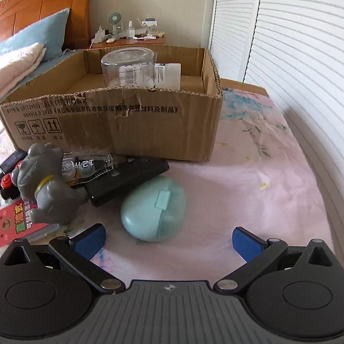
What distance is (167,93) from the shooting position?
145 millimetres

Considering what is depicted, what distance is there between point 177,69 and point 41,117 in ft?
0.566

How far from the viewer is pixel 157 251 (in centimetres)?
13.8

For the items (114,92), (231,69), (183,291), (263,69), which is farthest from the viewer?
(231,69)

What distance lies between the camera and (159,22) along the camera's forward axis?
109.8 cm

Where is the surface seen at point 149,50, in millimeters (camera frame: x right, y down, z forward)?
(-19, -107, 149)

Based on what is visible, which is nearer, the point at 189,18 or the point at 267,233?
the point at 267,233

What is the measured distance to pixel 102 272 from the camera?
61 mm

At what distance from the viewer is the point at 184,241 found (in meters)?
0.145

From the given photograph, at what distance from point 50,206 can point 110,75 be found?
111 millimetres

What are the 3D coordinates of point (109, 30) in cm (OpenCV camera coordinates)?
(-41.6, -96.6, 104.2)

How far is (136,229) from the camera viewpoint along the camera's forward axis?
0.444 ft

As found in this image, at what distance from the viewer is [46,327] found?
0.030 metres

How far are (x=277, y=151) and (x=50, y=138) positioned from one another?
26.6cm

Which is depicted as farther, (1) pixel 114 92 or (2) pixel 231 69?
(2) pixel 231 69

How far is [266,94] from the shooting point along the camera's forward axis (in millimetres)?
358

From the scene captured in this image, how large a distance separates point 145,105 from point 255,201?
0.129 m

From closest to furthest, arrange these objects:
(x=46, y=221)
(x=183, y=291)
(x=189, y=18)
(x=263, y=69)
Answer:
(x=183, y=291)
(x=46, y=221)
(x=263, y=69)
(x=189, y=18)

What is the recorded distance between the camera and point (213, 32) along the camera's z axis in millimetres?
1077

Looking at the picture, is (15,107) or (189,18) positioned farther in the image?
(189,18)

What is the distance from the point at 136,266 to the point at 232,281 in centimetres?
9.2

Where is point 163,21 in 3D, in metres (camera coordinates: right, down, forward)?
(-0.052, -1.066, 1.094)
